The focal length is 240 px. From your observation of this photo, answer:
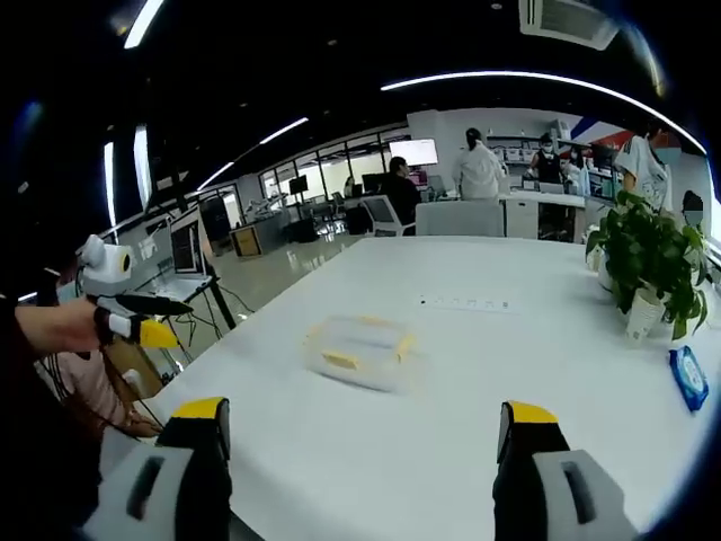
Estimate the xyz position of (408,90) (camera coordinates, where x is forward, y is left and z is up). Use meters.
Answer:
(3.107, -0.821, 3.554)

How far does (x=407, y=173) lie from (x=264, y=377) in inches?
95.33

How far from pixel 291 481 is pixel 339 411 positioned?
0.456 ft

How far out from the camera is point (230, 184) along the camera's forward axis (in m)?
5.596

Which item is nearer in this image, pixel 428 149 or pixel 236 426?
pixel 236 426

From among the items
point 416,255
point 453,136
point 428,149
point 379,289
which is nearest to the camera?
point 379,289

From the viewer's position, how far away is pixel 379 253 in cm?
99.8

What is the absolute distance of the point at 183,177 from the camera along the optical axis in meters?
4.348

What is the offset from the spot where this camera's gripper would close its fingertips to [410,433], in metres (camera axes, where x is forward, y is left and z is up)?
(0.151, -0.055, -0.144)

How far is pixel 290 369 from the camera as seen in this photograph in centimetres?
44.8

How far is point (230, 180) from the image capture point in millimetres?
5554

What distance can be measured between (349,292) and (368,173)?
18.672ft

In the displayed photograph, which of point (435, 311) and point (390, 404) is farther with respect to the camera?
point (435, 311)

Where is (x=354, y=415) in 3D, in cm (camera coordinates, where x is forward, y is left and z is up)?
(32.7, 1.3, -19.4)

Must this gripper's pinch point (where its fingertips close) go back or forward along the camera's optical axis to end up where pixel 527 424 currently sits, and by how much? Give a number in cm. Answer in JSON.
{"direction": "back", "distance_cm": 6.2}

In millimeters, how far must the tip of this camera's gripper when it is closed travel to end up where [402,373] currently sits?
280

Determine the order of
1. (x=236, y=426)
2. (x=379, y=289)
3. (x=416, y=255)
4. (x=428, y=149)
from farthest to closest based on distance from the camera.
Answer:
(x=428, y=149) → (x=416, y=255) → (x=379, y=289) → (x=236, y=426)

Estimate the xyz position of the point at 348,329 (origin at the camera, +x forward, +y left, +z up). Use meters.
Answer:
(0.506, 0.030, -0.089)

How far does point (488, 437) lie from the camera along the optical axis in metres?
0.236

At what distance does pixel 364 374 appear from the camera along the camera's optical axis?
0.401 m

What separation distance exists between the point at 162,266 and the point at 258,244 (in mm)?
3145

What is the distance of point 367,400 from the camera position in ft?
1.143

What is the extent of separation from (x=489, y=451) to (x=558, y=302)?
41.6 cm

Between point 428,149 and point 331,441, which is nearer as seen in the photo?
point 331,441

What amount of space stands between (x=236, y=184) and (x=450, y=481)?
24.106 feet

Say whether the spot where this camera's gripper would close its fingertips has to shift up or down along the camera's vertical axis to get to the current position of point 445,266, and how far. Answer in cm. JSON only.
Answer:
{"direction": "up", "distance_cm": 12.7}

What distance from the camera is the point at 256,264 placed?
14.394ft
